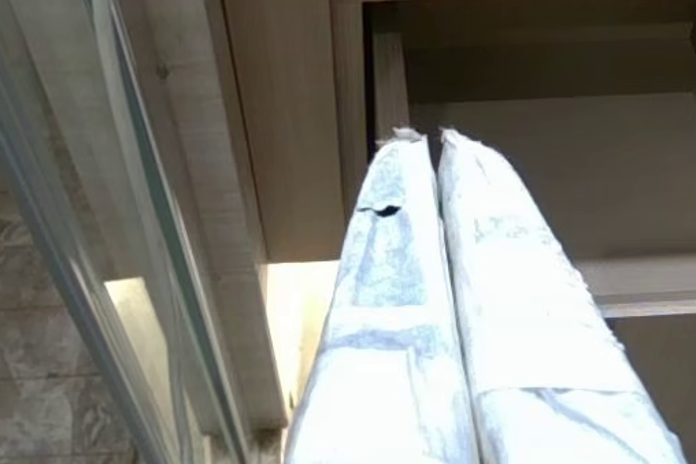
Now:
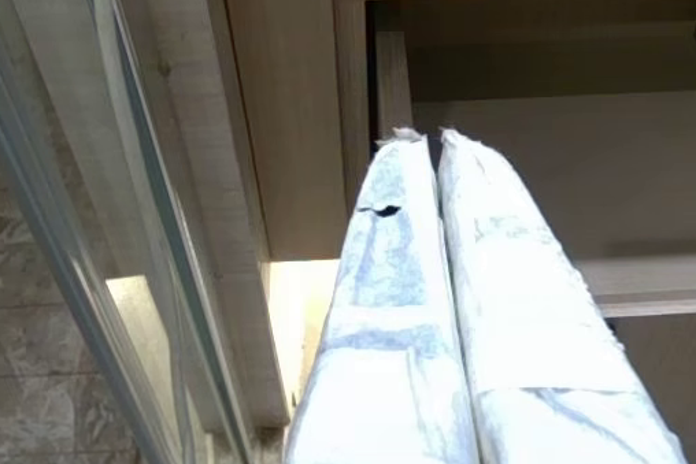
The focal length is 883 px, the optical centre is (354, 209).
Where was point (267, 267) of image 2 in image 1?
[265, 269]
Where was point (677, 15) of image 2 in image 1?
[673, 17]
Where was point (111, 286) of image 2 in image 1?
[110, 288]
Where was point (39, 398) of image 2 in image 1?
[36, 401]
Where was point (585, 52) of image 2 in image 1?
[582, 54]
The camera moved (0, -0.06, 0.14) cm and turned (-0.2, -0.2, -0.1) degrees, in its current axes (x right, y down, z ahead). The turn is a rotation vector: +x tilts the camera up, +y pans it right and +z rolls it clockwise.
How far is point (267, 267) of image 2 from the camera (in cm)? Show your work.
In image 1: (265, 269)
Lens distortion: small
Corrected for the turn = (265, 269) rotated by (0.2, 0.2, 0.1) degrees = (268, 266)
Disparity in x = 268 - 267 = 1 px, too small to triangulate
Estimated depth: about 62.2 cm
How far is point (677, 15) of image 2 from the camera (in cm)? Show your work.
In image 1: (673, 17)
Lens distortion: small
Corrected for the turn = (673, 17) rotated by (0.2, 0.2, 0.1) degrees = (677, 14)
Disparity in y = 14 - 15 = -1 px, too small to triangulate
Estimated depth: about 71.9 cm
